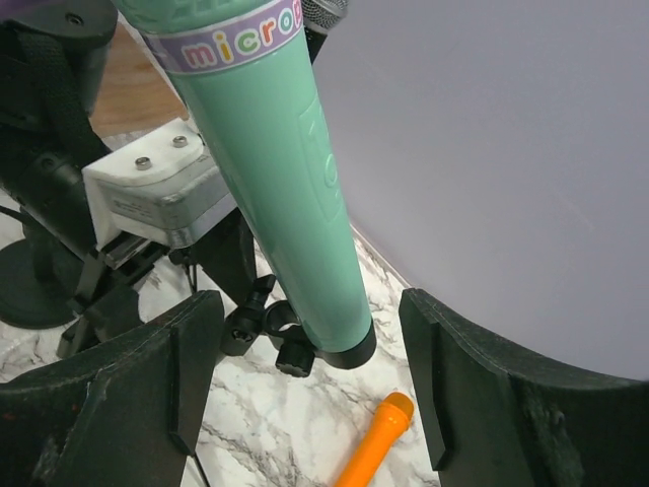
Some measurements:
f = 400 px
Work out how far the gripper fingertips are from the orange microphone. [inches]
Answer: 17.1 inches.
